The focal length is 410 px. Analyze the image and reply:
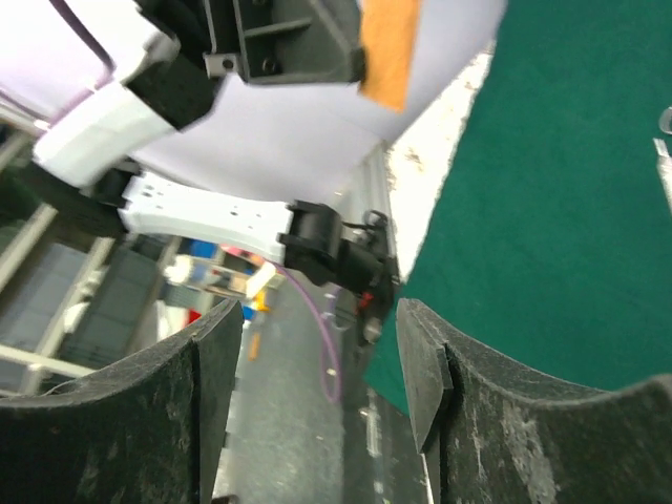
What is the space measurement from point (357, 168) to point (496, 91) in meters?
0.331

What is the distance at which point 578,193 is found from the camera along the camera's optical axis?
1.158ft

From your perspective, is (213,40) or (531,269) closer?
(213,40)

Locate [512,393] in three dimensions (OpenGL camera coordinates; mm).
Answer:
(27, -21, -63)

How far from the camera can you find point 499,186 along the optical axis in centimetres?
43.7

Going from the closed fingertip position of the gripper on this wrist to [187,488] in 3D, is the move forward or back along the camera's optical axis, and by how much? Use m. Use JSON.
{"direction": "back", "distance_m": 0.056}

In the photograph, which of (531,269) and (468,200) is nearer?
(531,269)

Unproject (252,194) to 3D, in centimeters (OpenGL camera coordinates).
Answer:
(-17.6, 12.1, -85.0)

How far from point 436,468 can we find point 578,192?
1.086ft

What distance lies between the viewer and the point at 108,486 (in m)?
0.065

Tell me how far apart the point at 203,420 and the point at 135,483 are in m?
0.034

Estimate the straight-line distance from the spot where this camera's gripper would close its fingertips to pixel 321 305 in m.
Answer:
0.539

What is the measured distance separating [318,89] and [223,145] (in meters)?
0.211

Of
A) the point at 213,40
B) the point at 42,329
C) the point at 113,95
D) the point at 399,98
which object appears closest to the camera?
the point at 399,98

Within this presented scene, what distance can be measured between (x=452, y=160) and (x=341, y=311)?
26.4 centimetres

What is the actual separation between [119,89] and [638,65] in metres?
0.438

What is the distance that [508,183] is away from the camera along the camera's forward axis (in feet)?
1.403

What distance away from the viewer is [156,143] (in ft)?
2.498

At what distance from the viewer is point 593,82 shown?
15.28 inches

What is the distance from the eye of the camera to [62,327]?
1.861m

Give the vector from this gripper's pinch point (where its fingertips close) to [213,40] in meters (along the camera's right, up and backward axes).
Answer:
(-0.057, 0.128, -0.061)

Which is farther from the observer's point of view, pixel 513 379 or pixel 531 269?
pixel 531 269

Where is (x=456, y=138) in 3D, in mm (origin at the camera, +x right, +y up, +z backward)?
(159, 156, -556)

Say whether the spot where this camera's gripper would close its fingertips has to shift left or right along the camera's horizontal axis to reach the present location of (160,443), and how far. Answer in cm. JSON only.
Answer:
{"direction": "left", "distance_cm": 2.7}

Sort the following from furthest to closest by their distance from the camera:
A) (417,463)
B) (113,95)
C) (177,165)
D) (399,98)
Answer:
(177,165)
(417,463)
(113,95)
(399,98)

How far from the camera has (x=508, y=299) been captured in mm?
368

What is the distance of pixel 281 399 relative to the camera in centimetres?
66.7
